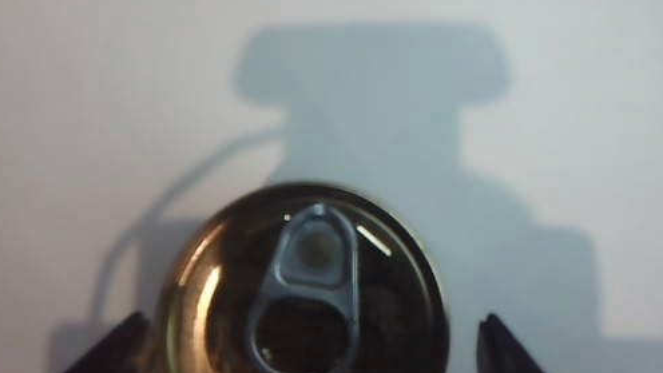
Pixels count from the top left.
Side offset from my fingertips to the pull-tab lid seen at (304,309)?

left by 0.4 cm

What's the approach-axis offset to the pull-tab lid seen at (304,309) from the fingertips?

1.3 cm

